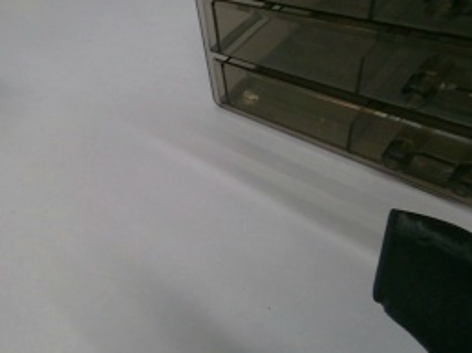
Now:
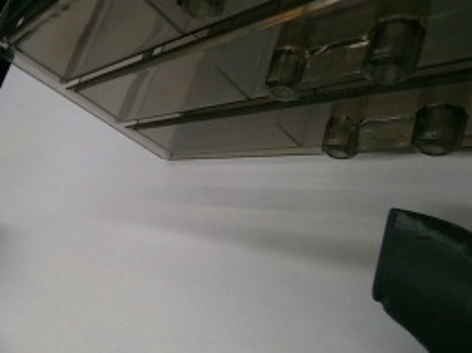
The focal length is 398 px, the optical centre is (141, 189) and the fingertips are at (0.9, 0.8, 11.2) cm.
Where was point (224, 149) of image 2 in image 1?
[282, 121]
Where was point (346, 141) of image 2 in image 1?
[403, 159]
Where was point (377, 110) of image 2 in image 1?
[432, 148]
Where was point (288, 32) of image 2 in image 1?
[437, 62]
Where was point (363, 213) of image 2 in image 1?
[375, 213]
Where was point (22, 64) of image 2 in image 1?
out of view
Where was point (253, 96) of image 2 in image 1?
[362, 93]
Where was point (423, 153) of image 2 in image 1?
[450, 190]
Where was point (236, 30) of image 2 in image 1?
[428, 40]
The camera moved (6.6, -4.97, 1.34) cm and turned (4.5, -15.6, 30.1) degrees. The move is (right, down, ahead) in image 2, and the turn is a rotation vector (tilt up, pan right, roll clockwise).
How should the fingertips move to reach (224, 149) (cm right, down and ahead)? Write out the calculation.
Same point in image 1: (282, 121)
Lens distortion: small
With the camera's turn undone = (282, 121) rotated by (-4.5, 15.6, -30.1) degrees = (356, 47)
Shift in x = 356 − 224 = 132 px
Pixels from centre = 356 − 141 = 215 px
Depth = (focal length × move right − pixels from centre × move ahead) / shift = (398 × 6.6 − 215 × 1.34) / 132 = (2626.8 − 288.1) / 132 = 2338.7 / 132 = 17.7 cm
Right of the camera = (x − centre x) × depth / focal length = (224 − 141) × 17.7 / 398 = 3.7 cm
Down from the camera = (y − centre y) × depth / focal length = (149 − 189) × 17.7 / 398 = -1.8 cm
Offset = (right, down, depth) − fingertips = (3.7, -1.8, 17.7) − (0.9, 0.8, 11.2) = (2.8, -2.6, 6.5) cm
Between the fingers? no
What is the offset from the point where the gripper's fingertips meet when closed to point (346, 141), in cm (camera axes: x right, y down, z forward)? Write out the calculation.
Same point in image 1: (403, 159)
Lens distortion: small
With the camera's turn undone = (403, 159) rotated by (-4.5, 15.6, -30.1) degrees = (524, -3)
Shift in x = 524 − 346 = 178 px
Pixels from centre = 524 − 141 = 383 px
Depth = (focal length × move right − pixels from centre × move ahead) / shift = (398 × 6.6 − 383 × 1.34) / 178 = (2626.8 − 513.22) / 178 = 2113.58 / 178 = 11.9 cm
Right of the camera = (x − centre x) × depth / focal length = (346 − 141) × 11.9 / 398 = 6.1 cm
Down from the camera = (y − centre y) × depth / focal length = (141 − 189) × 11.9 / 398 = -1.4 cm
Offset = (right, down, depth) − fingertips = (6.1, -1.4, 11.9) − (0.9, 0.8, 11.2) = (5.2, -2.2, 0.7) cm
Between the fingers? no
